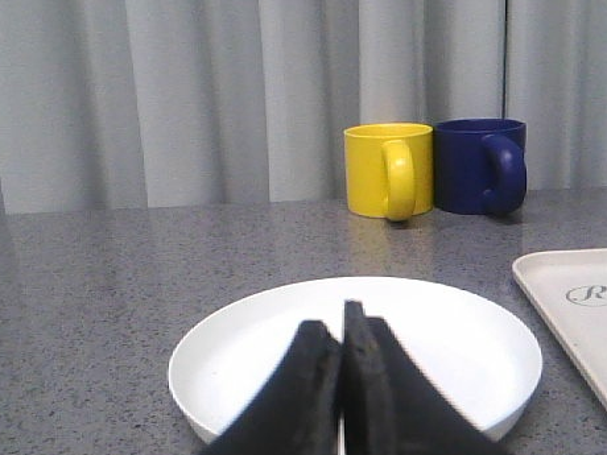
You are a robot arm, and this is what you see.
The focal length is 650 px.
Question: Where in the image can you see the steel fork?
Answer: I can't see the steel fork here.

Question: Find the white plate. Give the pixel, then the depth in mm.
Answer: <430, 348>, 361 mm

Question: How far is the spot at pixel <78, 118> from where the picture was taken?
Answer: It's 715 mm away.

